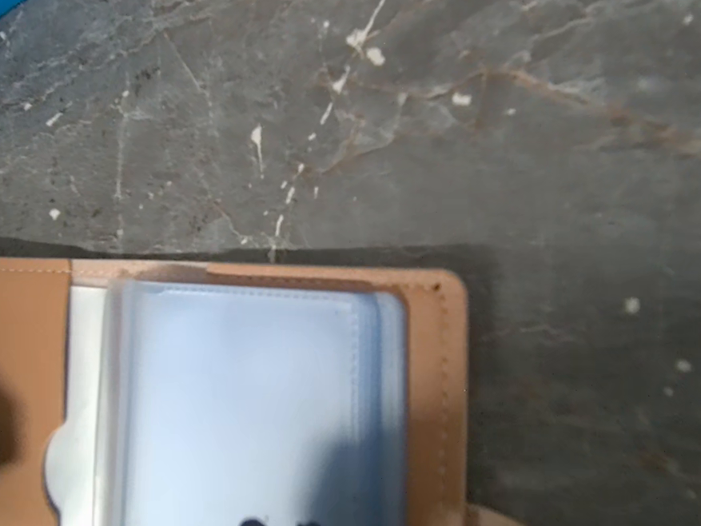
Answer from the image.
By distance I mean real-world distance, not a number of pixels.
**what is distance between the point at 439,524 and the point at 524,45
Round it.**
9 centimeters or so.

**How far from the camera would you say the point at 552,249 is? Round it.**
It's 11 centimeters away.

**Distance of the point at 655,367 relative to the point at 440,518? Round it.**
Straight line: 5 centimeters.

**In terms of distance from the camera, does the point at 440,518 exceed the point at 42,259? Yes or no?**
no

**The point at 25,49 farther than the point at 655,367 by? Round it.**
Approximately 5 centimeters.

**need distance the point at 42,259 to the point at 552,249
Round it.**
Approximately 12 centimeters.

